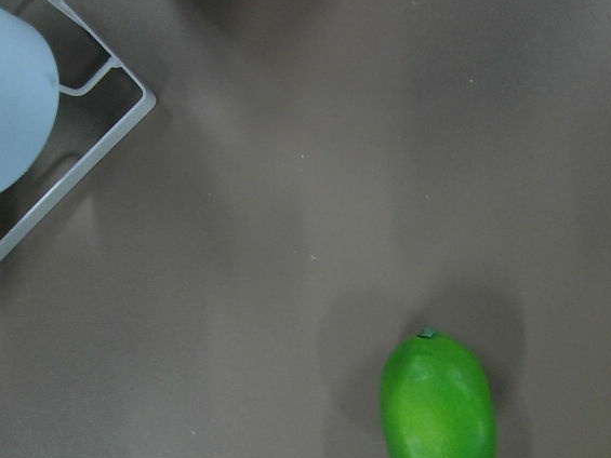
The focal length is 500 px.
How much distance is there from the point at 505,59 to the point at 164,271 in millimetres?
206

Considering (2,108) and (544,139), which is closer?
(2,108)

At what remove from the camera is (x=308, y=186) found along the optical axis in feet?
0.854

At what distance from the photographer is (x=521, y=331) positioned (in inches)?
9.99

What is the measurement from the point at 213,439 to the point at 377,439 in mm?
86

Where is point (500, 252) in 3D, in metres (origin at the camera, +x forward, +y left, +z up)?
(0.254, -0.097, -0.012)

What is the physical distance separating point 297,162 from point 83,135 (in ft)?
0.379

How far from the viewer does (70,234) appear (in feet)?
0.883

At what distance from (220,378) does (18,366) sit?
0.367 ft

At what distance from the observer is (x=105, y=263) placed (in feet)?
0.880

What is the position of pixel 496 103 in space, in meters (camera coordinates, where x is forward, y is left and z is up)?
(0.253, -0.096, 0.063)

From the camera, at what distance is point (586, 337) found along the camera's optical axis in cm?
25.2

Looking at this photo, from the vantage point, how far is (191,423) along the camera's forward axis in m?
0.266

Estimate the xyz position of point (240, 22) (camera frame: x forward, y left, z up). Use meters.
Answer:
(0.262, 0.034, 0.109)

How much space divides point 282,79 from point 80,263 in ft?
0.479

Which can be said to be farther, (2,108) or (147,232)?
(147,232)

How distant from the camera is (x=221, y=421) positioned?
0.265 metres

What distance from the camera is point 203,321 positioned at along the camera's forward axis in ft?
0.869

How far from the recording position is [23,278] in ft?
0.890

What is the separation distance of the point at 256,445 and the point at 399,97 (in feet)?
0.638
